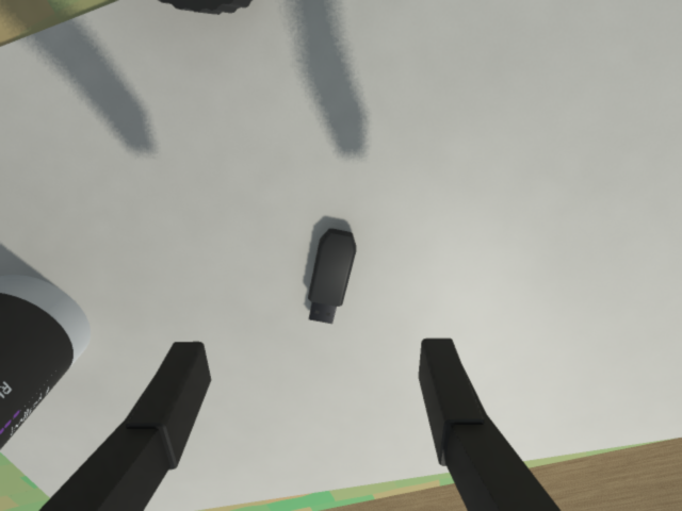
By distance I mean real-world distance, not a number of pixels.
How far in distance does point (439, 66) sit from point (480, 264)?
8.7cm

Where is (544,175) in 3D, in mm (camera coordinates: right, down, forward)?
(83, -33, 165)

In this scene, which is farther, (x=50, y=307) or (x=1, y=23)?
(x=50, y=307)

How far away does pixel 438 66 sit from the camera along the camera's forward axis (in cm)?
14.7

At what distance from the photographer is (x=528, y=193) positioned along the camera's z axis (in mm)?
169

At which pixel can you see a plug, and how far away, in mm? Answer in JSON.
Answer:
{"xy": [330, 274], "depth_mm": 181}

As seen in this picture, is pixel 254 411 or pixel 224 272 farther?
pixel 254 411

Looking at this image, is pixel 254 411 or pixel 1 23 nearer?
pixel 1 23

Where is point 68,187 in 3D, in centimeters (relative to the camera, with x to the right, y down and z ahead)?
(-11.6, -2.9, 17.3)

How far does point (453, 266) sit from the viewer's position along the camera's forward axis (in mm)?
187

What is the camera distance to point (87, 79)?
15.2 centimetres

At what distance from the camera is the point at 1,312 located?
6.86 inches

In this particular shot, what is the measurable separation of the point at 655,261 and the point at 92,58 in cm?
24.7

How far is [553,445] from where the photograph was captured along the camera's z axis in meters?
0.245

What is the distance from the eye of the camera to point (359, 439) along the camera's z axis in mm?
247

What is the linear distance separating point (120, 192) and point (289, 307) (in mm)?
91

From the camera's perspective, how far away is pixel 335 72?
14.9cm

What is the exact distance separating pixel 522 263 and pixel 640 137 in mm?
66
